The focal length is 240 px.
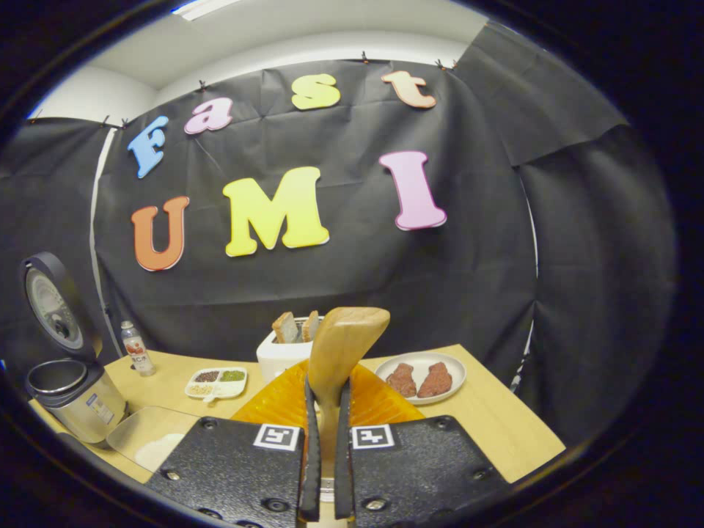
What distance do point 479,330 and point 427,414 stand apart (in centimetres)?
49.8

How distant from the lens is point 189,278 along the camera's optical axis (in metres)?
0.68

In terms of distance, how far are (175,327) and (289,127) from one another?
95.0 centimetres

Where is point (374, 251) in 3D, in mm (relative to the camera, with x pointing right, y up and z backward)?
(67, 43, -698)

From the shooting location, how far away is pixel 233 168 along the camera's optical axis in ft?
2.31

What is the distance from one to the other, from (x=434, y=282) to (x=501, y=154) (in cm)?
64.7

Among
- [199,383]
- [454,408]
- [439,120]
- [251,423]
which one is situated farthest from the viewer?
[439,120]

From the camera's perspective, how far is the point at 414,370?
47.7cm

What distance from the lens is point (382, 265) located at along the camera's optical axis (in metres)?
0.70

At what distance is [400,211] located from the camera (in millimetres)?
697

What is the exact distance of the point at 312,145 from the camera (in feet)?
2.36

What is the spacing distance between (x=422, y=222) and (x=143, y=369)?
0.97m

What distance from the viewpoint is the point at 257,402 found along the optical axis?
0.269 feet

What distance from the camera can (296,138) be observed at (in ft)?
2.36

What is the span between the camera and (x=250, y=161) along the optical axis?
71.2cm

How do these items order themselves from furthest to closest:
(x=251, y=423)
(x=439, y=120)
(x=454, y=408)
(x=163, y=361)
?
(x=439, y=120) → (x=163, y=361) → (x=454, y=408) → (x=251, y=423)

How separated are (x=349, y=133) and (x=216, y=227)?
1.951 feet

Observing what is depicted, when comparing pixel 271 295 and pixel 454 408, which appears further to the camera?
pixel 271 295

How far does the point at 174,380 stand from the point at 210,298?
0.35 m

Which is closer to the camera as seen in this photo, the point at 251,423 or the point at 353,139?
the point at 251,423

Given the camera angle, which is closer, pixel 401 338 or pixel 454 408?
pixel 454 408

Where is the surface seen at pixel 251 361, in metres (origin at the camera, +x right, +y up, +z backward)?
(-0.337, -0.383, -0.689)

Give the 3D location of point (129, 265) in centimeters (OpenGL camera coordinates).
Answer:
(-83.1, 0.2, -58.9)
